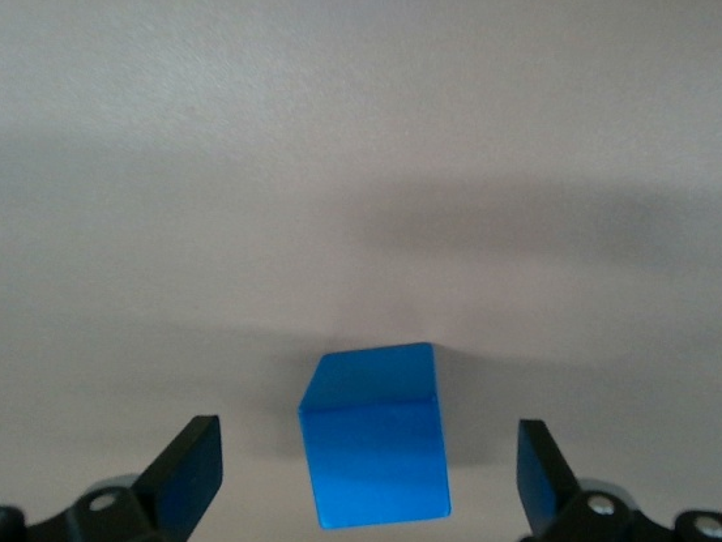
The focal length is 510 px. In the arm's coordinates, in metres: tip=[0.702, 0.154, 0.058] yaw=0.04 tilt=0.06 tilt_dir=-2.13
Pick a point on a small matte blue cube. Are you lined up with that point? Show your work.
Small matte blue cube: pixel (376, 435)
Going straight down, the gripper lands at: (377, 413)
Offset right in the picture ≈ 0.000 m
Offset up in the picture ≈ -0.008 m
Picture right, in the arm's axes = (cos(yaw), sin(yaw)) = (cos(0.04), sin(0.04)) = (0.999, 0.040)
Picture up, in the arm's axes = (-sin(yaw), cos(yaw)) = (-0.040, 0.999)
Move = offset right * picture right + offset up * picture up = 0.000 * (0.999, 0.040) + (-0.008) * (-0.040, 0.999) = (0.000, -0.008) m
New position = tip + move = (0.702, 0.154) + (0.000, -0.008) = (0.702, 0.146) m
Distance to move = sqrt(0.000^2 + (-0.008)^2) = 0.008 m
Lined up (within 0.02 m)? 0.008 < 0.02, so yes
